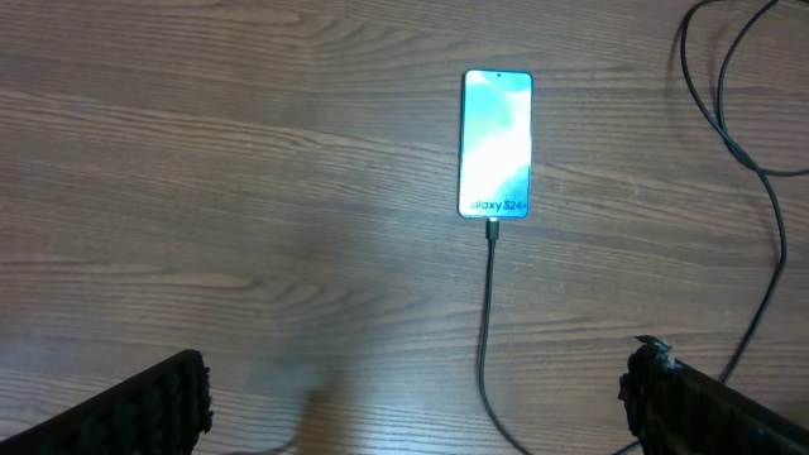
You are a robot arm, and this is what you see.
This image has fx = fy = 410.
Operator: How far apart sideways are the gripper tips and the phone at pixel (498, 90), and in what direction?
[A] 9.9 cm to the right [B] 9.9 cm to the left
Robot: A
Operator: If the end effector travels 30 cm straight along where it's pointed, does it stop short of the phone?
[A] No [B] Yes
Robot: B
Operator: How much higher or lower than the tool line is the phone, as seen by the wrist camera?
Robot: 1.2 cm up
